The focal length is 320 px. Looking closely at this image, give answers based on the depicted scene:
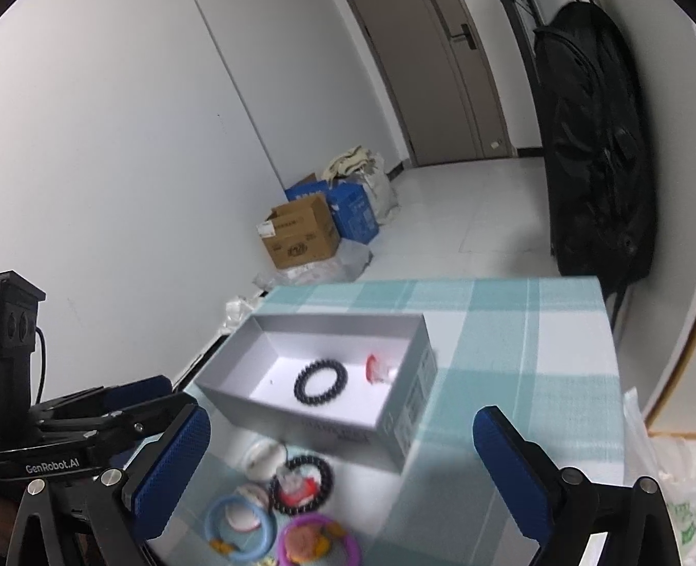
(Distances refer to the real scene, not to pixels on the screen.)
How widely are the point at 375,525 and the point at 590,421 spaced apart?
0.158m

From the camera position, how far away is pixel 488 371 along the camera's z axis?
226 millimetres

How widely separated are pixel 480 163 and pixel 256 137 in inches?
64.65

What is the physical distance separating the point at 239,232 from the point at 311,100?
0.936 metres

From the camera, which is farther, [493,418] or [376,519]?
[376,519]

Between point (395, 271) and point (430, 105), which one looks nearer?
point (395, 271)

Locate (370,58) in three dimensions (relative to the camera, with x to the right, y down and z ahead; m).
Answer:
(0.177, -1.764, 2.014)

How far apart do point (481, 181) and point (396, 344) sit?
1.853 m

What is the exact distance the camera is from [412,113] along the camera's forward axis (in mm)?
2221

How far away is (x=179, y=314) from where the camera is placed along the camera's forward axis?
101.5 cm

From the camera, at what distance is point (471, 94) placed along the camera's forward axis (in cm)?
189.7

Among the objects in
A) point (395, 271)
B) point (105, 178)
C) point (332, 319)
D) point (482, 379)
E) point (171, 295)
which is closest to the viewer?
point (482, 379)

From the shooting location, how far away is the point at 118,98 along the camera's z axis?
739 mm

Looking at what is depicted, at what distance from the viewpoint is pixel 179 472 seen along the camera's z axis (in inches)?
2.80

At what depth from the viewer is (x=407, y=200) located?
1.886 metres

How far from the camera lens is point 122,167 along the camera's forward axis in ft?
2.647

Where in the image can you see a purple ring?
(354, 557)

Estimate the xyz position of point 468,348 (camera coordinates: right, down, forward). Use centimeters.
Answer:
(10.4, 5.5, 25.5)
